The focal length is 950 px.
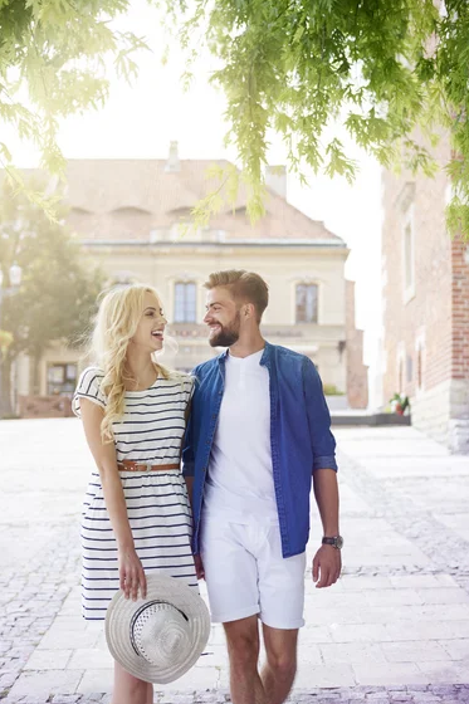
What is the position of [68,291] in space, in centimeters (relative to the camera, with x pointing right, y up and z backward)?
(-751, 276, -4301)

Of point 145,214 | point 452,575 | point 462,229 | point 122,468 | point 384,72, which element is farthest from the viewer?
point 145,214

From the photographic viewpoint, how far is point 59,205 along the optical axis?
142ft

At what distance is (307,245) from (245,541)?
45.8 m

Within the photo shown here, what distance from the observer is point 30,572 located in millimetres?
7278

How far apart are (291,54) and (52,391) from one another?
44592mm

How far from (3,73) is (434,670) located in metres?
3.41

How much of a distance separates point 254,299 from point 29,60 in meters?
1.52

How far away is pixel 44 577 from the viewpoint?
7.09 meters

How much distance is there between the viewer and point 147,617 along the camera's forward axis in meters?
3.20

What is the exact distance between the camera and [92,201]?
51631 millimetres

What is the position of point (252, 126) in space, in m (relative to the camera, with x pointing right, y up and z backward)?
(0.10, 1.24, -5.22)

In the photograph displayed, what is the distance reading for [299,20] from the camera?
4.08m

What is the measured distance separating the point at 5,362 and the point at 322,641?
39217 mm

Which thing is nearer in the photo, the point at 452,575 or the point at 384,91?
the point at 384,91

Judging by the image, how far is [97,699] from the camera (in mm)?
4254

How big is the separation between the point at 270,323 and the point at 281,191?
30.1 ft

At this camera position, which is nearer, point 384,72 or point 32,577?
point 384,72

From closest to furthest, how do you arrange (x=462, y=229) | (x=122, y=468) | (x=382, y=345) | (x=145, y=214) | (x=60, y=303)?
(x=122, y=468) < (x=462, y=229) < (x=382, y=345) < (x=60, y=303) < (x=145, y=214)

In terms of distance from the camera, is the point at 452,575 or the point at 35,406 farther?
the point at 35,406

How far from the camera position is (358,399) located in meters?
52.4

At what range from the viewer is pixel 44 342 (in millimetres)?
43583

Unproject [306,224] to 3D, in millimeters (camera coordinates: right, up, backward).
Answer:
(3786, 6743, -50256)
